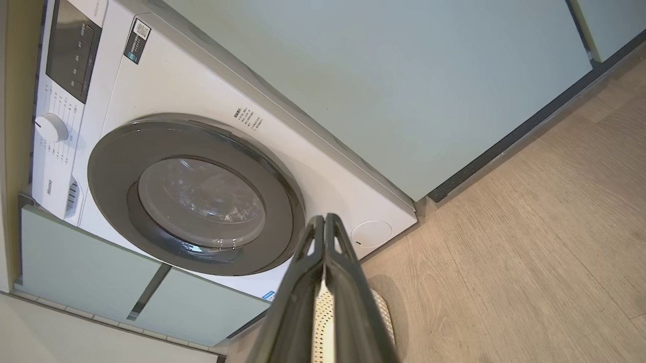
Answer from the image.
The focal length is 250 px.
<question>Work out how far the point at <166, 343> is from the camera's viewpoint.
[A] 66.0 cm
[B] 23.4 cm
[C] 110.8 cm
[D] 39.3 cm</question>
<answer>C</answer>
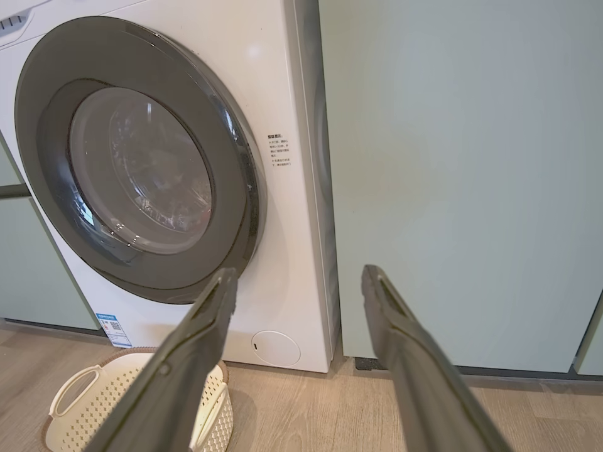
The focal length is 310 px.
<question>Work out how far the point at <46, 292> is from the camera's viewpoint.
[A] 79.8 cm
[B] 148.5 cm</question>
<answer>A</answer>
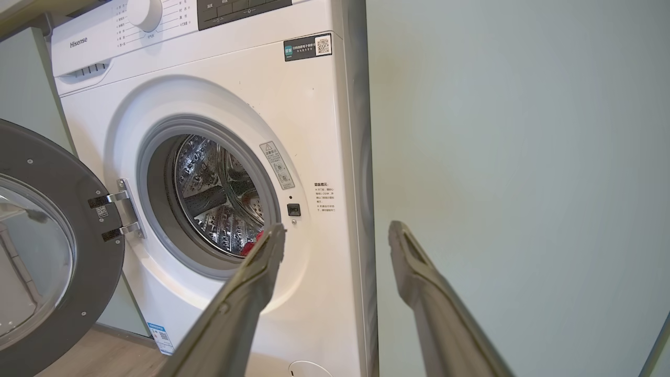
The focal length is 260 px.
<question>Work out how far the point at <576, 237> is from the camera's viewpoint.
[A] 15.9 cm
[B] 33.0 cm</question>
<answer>B</answer>
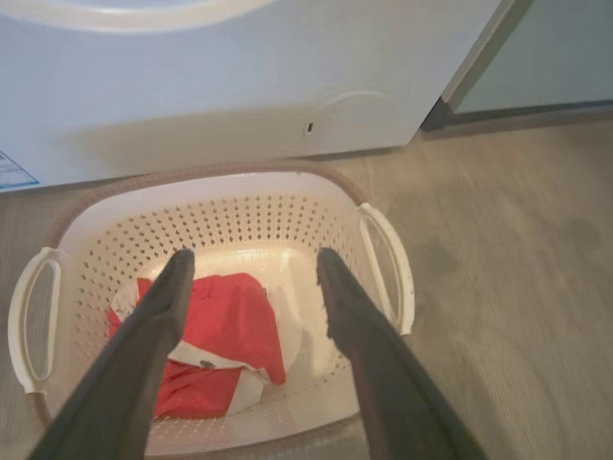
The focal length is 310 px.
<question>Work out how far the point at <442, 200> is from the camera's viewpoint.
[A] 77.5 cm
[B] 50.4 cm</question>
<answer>B</answer>
